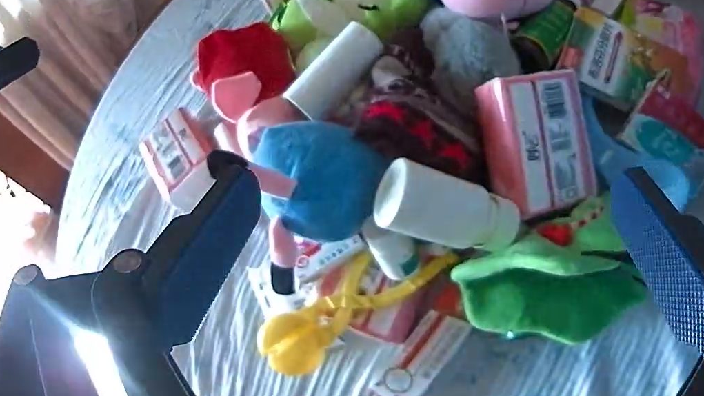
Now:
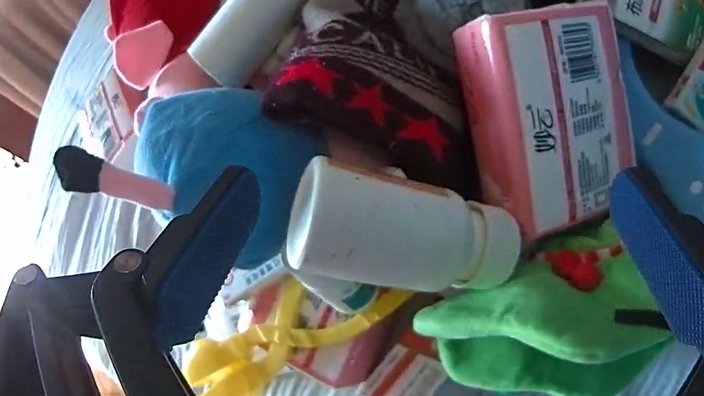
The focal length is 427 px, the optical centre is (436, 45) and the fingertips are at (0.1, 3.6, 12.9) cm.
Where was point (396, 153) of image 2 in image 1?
[437, 164]
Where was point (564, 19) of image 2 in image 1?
[545, 81]
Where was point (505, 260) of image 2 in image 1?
[510, 230]
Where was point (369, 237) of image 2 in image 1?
[431, 209]
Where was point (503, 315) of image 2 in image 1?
[512, 254]
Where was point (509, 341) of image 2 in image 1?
[515, 288]
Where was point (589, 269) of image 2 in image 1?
[564, 233]
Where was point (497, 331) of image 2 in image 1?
[510, 263]
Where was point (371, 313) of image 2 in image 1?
[417, 279]
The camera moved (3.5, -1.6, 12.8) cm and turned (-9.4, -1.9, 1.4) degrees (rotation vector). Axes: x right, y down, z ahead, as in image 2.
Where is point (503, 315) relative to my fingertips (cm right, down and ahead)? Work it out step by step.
Same point in image 1: (512, 254)
Lens distortion: too large to triangulate
Depth by eye ≈ 14.8 cm
Right of the camera ≈ 2.7 cm
Down from the camera ≈ 11.0 cm
From the fingertips = (right, down, depth) - fingertips = (2.7, 11.0, 14.8) - (0.1, 3.6, 12.9) = (2.6, 7.4, 1.9) cm
Between the fingers? no
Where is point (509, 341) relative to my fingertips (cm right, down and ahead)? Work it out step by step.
Same point in image 1: (515, 288)
Lens distortion: too large to triangulate
Depth by eye ≈ 18.8 cm
Right of the camera ≈ 4.0 cm
Down from the camera ≈ 16.0 cm
From the fingertips = (right, down, depth) - fingertips = (4.0, 16.0, 18.8) - (0.1, 3.6, 12.9) = (3.9, 12.4, 5.9) cm
Between the fingers? no
